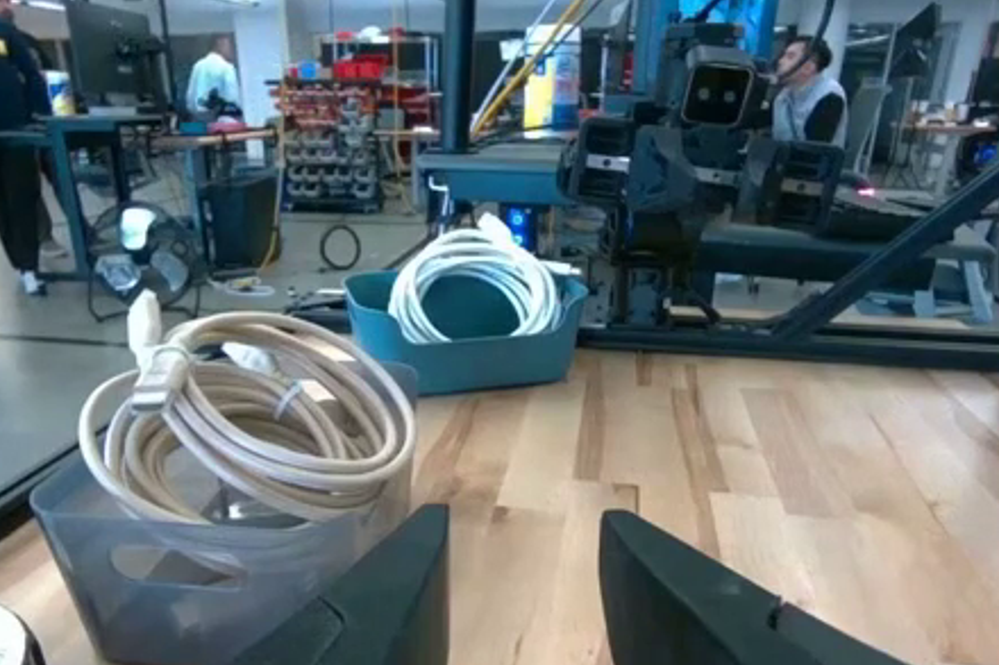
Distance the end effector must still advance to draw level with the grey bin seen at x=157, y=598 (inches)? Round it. 7 in
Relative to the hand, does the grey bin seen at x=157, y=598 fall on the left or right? left
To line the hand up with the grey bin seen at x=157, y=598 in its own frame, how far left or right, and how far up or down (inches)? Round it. left 6 in, down 5 in
